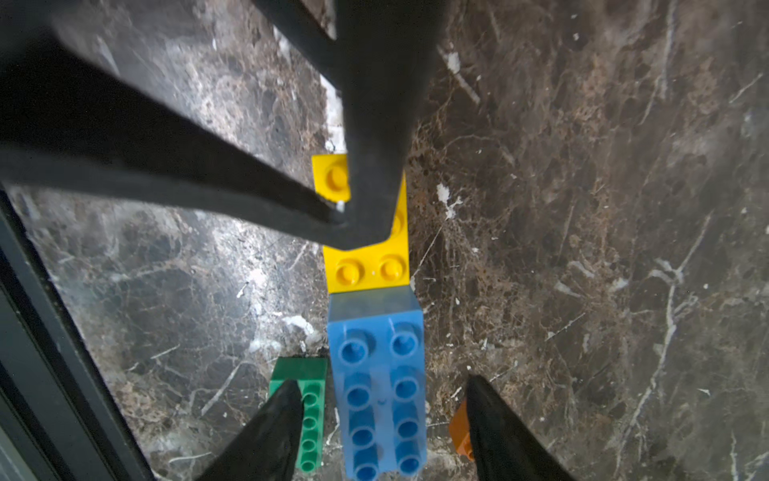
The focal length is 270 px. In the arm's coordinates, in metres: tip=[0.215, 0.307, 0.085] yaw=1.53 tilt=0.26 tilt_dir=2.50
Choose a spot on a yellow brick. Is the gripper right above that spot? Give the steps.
Yellow brick: pixel (375, 266)
Spot straight below the gripper: (384, 394)
Gap right in the picture ≈ -0.002 m
Gap up in the picture ≈ 0.038 m
Picture right, in the arm's axes = (cos(yaw), sin(yaw)) = (cos(1.53), sin(1.53)) = (0.041, 0.999)
Picture up, in the arm's axes = (-sin(yaw), cos(yaw)) = (-0.999, 0.041)
Move = gap right × picture right + gap up × picture up = -0.002 × (0.041, 0.999) + 0.038 × (-0.999, 0.041) = (-0.038, 0.000) m
Goal = tip + move = (0.215, 0.307) + (-0.038, 0.000) = (0.177, 0.307) m
Distance to move = √((-0.038)² + 0.000²) = 0.038 m
Lined up (within 0.02 m)? 0.038 ≥ 0.02, so no
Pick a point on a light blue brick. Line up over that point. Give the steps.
Light blue brick: pixel (375, 319)
Spot straight below the gripper: (384, 394)
Gap right in the picture ≈ -0.004 m
Gap up in the picture ≈ 0.028 m
Picture right, in the arm's axes = (cos(yaw), sin(yaw)) = (cos(1.53), sin(1.53)) = (0.041, 0.999)
Picture up, in the arm's axes = (-sin(yaw), cos(yaw)) = (-0.999, 0.041)
Move = gap right × picture right + gap up × picture up = -0.004 × (0.041, 0.999) + 0.028 × (-0.999, 0.041) = (-0.028, -0.003) m
Goal = tip + move = (0.215, 0.307) + (-0.028, -0.003) = (0.187, 0.304) m
Distance to move = √((-0.028)² + (-0.003)²) = 0.028 m
Lined up before the move (within 0.02 m)? 0.028 ≥ 0.02, so no
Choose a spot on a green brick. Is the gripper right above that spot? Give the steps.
Green brick: pixel (305, 369)
Spot straight below the gripper: (384, 394)
Gap right in the picture ≈ -0.038 m
Gap up in the picture ≈ -0.040 m (measured in the arm's xy plane; from this camera angle, the point appears above the landing spot)
Picture right, in the arm's axes = (cos(yaw), sin(yaw)) = (cos(1.53), sin(1.53)) = (0.041, 0.999)
Picture up, in the arm's axes = (-sin(yaw), cos(yaw)) = (-0.999, 0.041)
Move = gap right × picture right + gap up × picture up = -0.038 × (0.041, 0.999) + (-0.040) × (-0.999, 0.041) = (0.038, -0.040) m
Goal = tip + move = (0.215, 0.307) + (0.038, -0.040) = (0.253, 0.267) m
Distance to move = √(0.038² + (-0.040)²) = 0.055 m
Lined up (within 0.02 m)? 0.055 ≥ 0.02, so no
